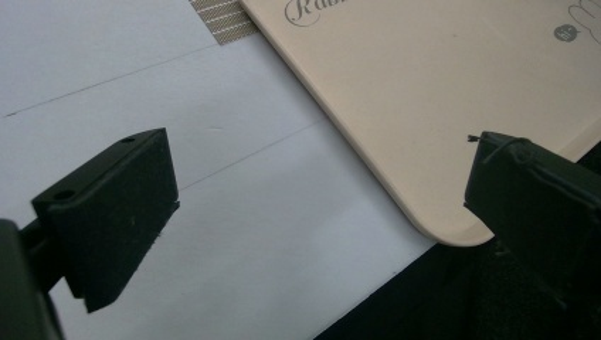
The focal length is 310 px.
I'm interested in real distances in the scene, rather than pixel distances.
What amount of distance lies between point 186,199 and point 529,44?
0.318 metres

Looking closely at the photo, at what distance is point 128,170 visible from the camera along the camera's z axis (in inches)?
2.78

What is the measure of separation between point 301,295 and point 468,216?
118 millimetres

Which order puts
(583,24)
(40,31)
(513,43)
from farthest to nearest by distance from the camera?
(583,24)
(513,43)
(40,31)

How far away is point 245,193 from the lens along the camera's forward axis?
18.3 centimetres

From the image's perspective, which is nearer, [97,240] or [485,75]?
[97,240]

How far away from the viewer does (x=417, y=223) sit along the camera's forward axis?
183 millimetres

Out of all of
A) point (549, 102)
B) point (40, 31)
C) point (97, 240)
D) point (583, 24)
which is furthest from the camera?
point (583, 24)

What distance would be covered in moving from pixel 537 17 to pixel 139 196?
379mm

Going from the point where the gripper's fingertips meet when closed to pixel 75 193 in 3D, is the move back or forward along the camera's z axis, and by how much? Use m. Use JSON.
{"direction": "back", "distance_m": 0.048}

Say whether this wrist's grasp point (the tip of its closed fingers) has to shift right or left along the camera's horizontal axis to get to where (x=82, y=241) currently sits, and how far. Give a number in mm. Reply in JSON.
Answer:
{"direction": "left", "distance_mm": 47}

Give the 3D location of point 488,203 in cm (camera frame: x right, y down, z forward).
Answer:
(4.8, 0.8, 7.9)

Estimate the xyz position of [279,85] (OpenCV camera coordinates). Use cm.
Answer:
(-1.5, -6.1, 22.0)

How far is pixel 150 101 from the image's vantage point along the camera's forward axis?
0.650ft

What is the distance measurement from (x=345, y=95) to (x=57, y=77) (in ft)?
0.621

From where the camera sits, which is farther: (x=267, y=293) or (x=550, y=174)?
(x=267, y=293)

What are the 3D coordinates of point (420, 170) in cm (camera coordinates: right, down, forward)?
(7.9, 0.0, 20.4)

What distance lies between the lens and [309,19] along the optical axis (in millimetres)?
247

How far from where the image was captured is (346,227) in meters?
0.184

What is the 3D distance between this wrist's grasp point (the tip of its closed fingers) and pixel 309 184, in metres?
0.085

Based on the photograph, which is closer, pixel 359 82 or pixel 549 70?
pixel 359 82

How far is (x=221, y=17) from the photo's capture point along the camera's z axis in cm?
23.9

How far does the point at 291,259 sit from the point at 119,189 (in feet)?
0.384

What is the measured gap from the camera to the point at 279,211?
0.594 ft

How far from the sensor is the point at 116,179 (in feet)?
0.220

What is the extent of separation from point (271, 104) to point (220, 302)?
0.420 ft

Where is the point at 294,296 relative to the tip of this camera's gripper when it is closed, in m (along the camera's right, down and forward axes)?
(-0.008, 0.072, 0.055)
